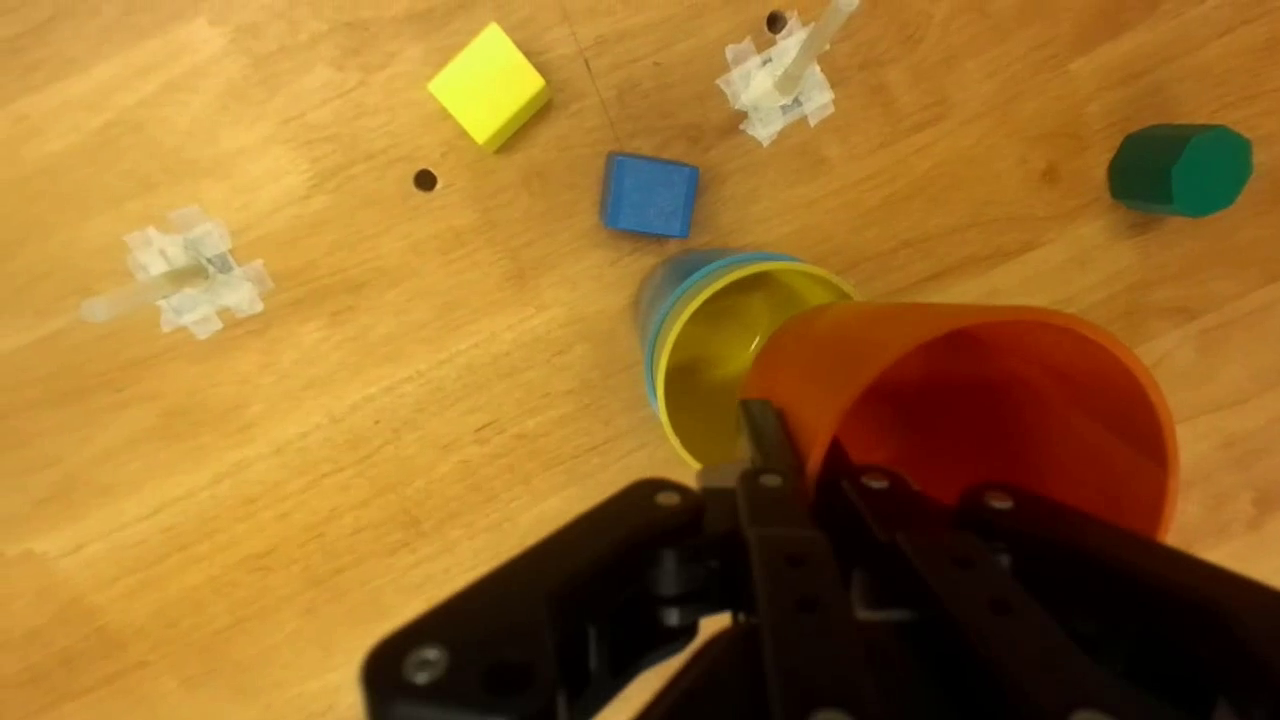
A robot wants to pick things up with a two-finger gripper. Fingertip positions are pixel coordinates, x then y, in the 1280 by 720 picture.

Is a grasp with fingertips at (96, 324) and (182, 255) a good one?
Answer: Yes

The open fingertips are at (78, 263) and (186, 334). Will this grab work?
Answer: Yes

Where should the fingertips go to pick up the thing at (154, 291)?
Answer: [[86, 271], [166, 336]]

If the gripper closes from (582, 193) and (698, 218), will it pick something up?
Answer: Yes

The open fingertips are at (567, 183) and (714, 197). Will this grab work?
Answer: Yes

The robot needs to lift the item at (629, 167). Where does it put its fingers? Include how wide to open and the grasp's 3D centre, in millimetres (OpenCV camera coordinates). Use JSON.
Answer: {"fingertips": [[576, 183], [706, 201]], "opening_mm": 57, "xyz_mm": [0, -73, 313]}

